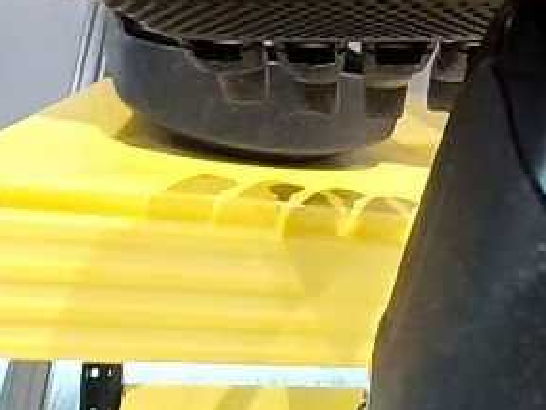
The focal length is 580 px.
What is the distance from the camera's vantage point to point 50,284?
209 mm

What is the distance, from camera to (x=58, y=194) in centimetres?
20.9

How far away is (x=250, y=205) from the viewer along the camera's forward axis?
0.673ft

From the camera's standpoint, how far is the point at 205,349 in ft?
0.726

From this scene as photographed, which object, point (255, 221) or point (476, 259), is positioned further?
point (255, 221)

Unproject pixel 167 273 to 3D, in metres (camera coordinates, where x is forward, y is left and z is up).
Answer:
(0.207, 0.034, -0.022)

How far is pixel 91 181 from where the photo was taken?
21.7 cm

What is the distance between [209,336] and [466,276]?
0.165 metres

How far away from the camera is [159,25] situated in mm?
87

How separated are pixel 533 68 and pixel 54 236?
17.5cm

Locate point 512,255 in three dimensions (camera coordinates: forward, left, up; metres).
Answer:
(0.059, -0.025, -0.006)

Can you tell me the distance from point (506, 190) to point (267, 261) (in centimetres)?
15.1

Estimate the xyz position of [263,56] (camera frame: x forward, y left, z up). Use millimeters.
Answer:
(130, 2, 33)

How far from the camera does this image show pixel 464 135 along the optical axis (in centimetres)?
6.5

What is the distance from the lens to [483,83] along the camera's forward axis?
6.2 cm

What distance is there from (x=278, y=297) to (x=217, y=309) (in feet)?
0.071

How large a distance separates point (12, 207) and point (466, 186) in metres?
0.179

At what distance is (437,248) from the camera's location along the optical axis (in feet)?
0.223

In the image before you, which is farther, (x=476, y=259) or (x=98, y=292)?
(x=98, y=292)

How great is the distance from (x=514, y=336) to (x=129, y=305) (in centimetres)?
16.9
